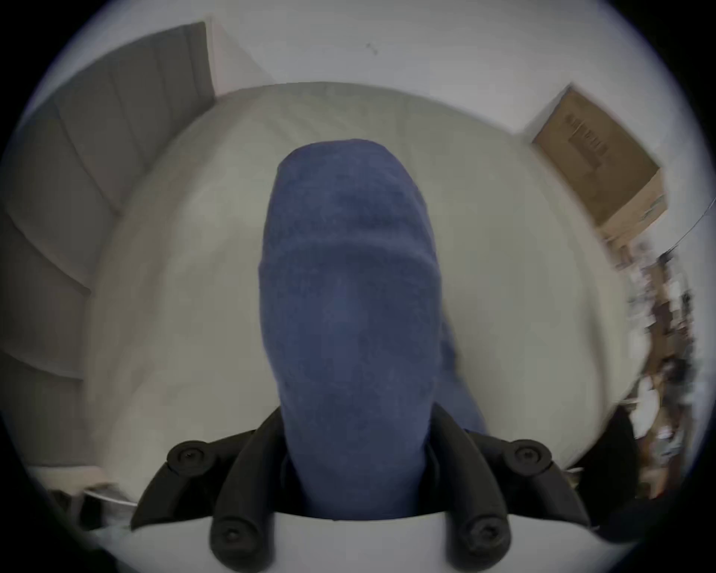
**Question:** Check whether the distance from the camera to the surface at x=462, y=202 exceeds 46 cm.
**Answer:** nope

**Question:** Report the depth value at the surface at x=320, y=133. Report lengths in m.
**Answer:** about 0.340 m

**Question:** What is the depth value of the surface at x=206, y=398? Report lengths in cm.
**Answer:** about 15.8 cm

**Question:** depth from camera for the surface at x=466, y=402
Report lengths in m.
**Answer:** about 0.179 m

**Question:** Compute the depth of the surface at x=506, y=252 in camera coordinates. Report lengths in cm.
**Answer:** about 27.3 cm

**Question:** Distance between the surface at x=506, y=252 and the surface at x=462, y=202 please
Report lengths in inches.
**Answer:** about 4.2 in

